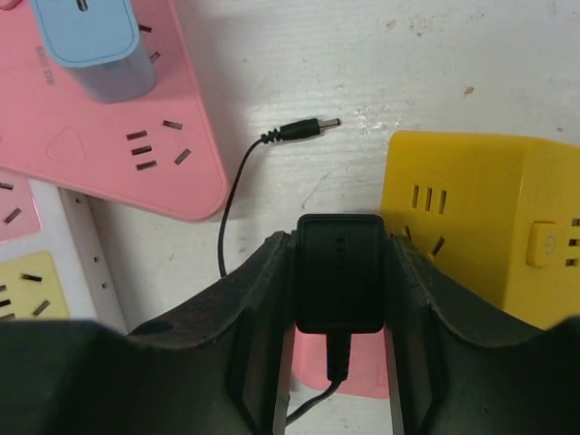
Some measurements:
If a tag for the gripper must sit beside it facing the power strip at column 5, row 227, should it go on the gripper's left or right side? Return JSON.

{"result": "left"}

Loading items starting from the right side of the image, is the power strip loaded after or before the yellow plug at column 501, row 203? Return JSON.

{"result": "after"}

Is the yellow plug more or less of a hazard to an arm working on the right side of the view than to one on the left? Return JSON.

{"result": "more"}

